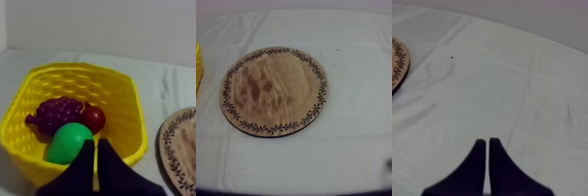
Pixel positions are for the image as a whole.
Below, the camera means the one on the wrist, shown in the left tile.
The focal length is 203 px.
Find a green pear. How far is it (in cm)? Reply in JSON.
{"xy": [67, 141], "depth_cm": 30.5}
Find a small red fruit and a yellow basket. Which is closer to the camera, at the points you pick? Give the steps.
Small red fruit: pixel (94, 118), depth ≈ 37.2 cm
Yellow basket: pixel (132, 109), depth ≈ 32.8 cm
Comparison: 32.8 < 37.2
Answer: yellow basket
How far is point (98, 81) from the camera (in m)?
0.399
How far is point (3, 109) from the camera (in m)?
0.444
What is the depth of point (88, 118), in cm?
37.2
